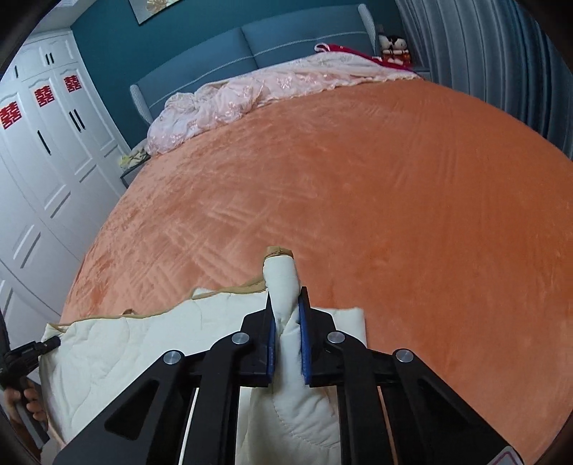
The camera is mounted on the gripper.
depth from camera for the spot at pixel (181, 226)
(A) 37 inches
(B) 17 inches
(C) 79 inches
(D) 8 inches
Answer: (B)
Estimate the camera's range to the spot at pixel (130, 154).
(A) 58 inches
(B) 118 inches
Answer: (A)
How far into the scene is the spot at pixel (352, 197), counting from the camera?
(A) 63 inches
(B) 13 inches
(C) 29 inches
(D) 136 inches
Answer: (B)
Estimate depth: the spot at pixel (311, 84).
(A) 39 inches
(B) 91 inches
(C) 59 inches
Answer: (A)
